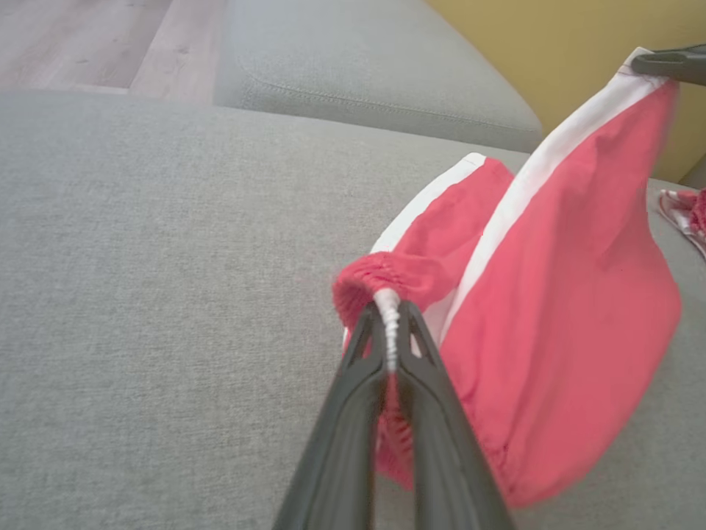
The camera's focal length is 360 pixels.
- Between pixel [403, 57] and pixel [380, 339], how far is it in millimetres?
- About 635mm.
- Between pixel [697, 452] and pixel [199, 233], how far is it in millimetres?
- About 334mm.
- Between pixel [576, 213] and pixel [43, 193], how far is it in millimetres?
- About 317mm.
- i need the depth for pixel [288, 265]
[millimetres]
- About 221mm.
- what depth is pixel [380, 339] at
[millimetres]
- About 83mm.
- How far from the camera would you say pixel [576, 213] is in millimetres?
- About 188mm.
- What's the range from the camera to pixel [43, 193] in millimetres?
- About 233mm.
